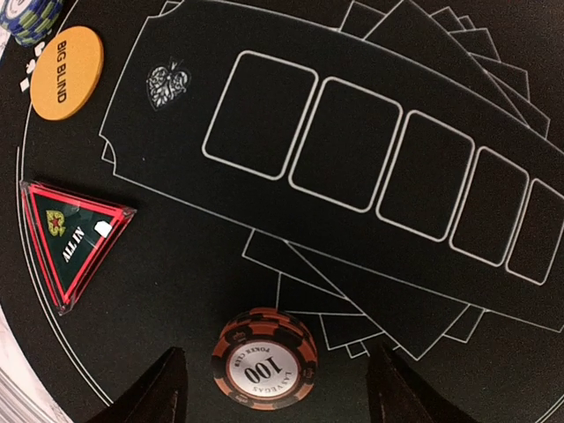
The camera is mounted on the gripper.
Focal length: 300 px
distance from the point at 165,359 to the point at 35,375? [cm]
15.0 centimeters
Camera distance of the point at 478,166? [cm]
10.8 centimeters
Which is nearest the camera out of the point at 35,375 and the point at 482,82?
The point at 482,82
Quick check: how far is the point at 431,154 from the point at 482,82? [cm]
4.5 centimeters
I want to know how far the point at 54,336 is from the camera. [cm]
12.8 centimeters
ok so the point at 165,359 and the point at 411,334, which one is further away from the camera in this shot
The point at 411,334
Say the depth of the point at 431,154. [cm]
10.9 centimeters
